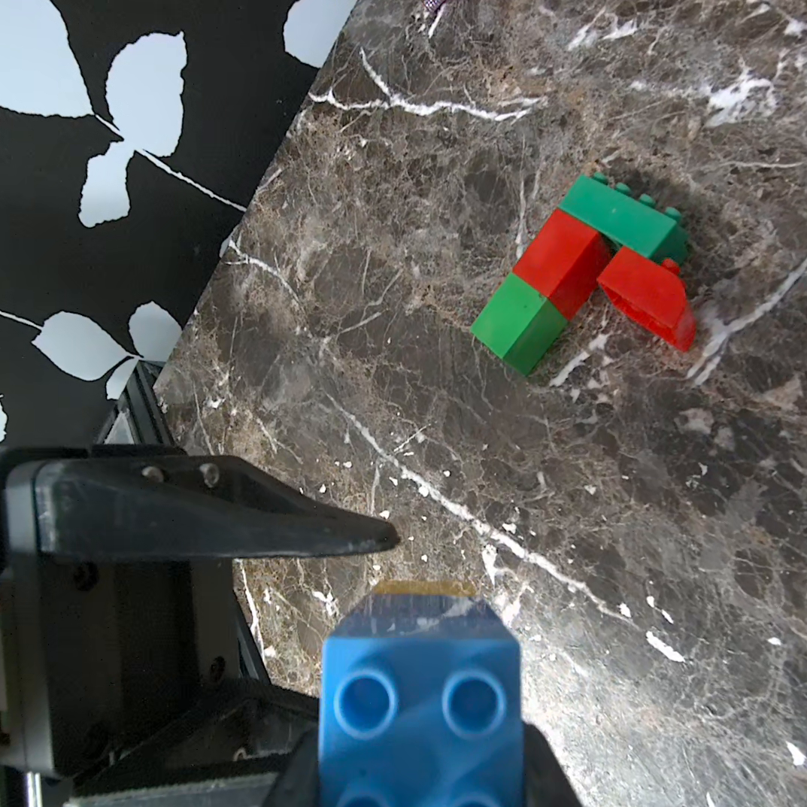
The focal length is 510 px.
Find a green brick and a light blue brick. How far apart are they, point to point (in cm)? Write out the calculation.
Green brick: pixel (521, 324), depth: about 28.0 cm
Light blue brick: pixel (421, 728), depth: about 7.9 cm
Offset in the image plane: about 12.5 cm
Depth offset = 28.0 - 7.9 = 20.1 cm
Straight-line distance = sqrt(offset in the image plane^2 + depth offset^2) = sqrt(12.5^2 + 20.1^2) = 23.7 cm
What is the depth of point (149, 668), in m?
0.149
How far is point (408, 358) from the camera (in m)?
0.370
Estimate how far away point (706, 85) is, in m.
0.271
